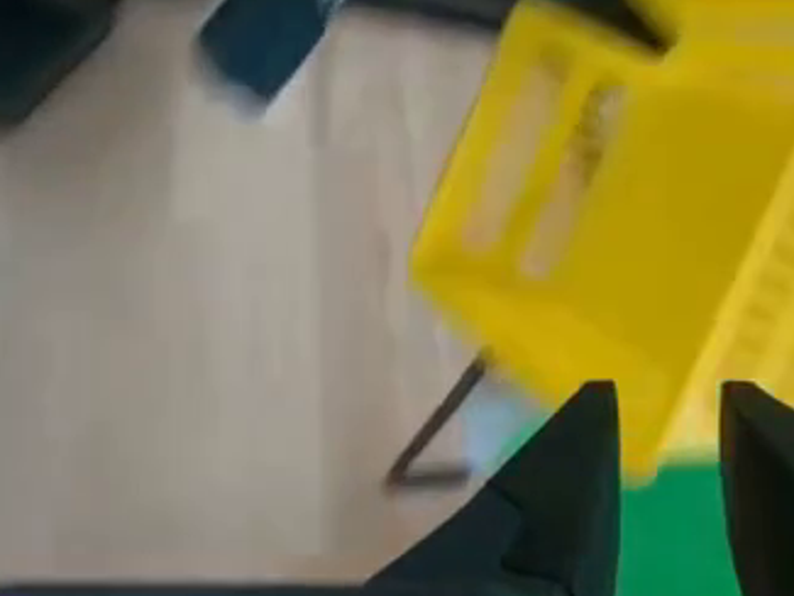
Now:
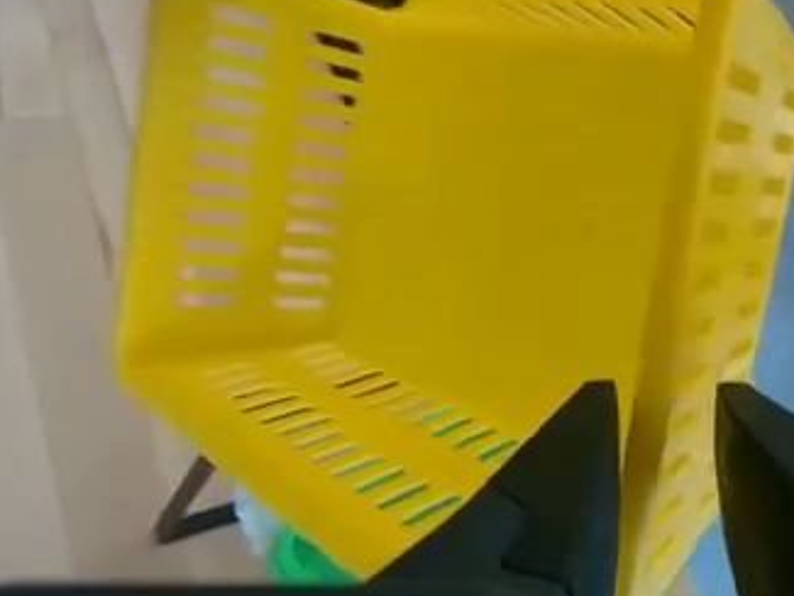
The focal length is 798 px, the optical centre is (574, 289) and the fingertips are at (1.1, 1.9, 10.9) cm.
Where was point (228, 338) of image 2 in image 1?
[489, 275]
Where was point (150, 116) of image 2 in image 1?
[472, 123]
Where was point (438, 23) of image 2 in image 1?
[675, 80]
